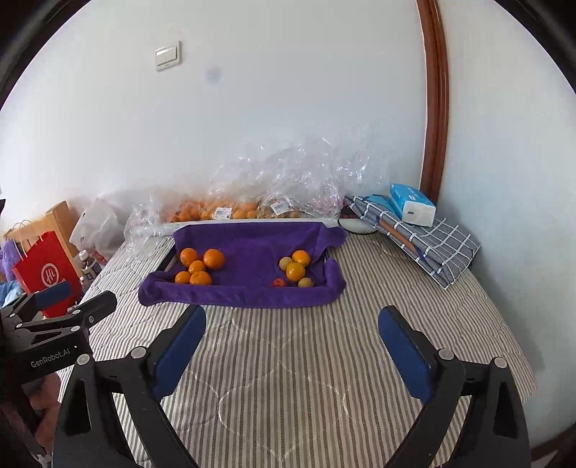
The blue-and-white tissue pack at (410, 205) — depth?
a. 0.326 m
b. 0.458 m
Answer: b
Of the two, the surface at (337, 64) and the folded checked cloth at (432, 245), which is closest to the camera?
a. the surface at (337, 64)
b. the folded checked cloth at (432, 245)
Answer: b
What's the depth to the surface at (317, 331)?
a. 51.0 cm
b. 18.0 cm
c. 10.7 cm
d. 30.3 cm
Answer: d
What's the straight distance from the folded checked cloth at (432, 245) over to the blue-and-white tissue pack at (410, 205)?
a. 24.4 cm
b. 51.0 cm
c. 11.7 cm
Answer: c
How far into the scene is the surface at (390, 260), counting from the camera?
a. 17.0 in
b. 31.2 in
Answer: a
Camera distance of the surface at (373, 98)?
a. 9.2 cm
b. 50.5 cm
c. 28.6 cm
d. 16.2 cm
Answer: b
